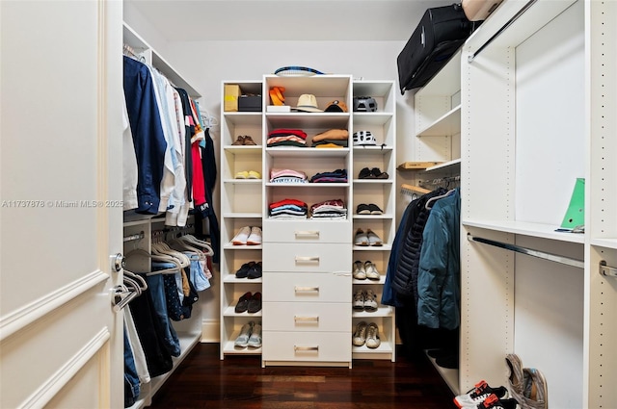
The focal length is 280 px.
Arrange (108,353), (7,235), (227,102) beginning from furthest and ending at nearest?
(227,102)
(108,353)
(7,235)

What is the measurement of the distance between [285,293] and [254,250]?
20.8 inches

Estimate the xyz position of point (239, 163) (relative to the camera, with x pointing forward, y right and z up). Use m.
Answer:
(2.28, -0.56, 0.34)

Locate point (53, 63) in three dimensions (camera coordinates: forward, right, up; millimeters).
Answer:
(577, -523, 289)

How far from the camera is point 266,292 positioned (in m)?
1.90

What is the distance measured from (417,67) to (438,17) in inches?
11.8

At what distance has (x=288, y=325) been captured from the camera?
1900 mm

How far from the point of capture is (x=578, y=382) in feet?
3.62

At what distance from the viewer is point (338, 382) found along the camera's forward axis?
5.79 feet

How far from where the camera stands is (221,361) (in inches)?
78.1

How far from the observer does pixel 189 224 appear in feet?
7.15

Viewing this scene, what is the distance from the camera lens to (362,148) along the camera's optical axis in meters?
2.03

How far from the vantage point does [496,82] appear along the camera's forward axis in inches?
55.9

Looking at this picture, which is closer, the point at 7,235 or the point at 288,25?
the point at 7,235

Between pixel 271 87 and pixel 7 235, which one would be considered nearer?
pixel 7 235

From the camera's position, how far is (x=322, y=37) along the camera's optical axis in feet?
7.22

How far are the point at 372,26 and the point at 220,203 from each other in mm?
1746

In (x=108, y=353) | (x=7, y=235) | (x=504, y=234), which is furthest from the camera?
(x=504, y=234)

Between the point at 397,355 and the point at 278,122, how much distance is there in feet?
6.39

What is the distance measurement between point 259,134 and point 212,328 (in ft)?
5.29

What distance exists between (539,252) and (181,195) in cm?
156

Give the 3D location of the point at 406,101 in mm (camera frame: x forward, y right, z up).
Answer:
(2271, 790, 833)

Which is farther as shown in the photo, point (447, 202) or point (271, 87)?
point (271, 87)
